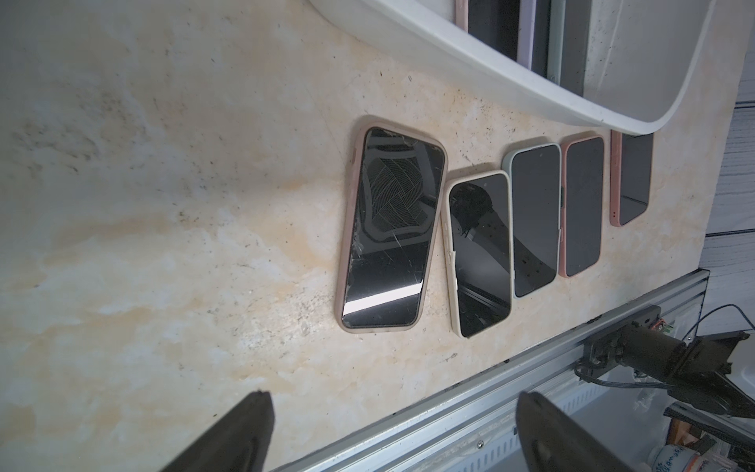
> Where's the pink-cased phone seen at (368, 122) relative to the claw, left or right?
left
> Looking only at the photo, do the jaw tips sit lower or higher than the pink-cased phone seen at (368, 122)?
lower
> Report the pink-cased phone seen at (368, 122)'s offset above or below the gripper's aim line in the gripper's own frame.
up 78 mm
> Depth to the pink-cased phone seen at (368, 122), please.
195 mm
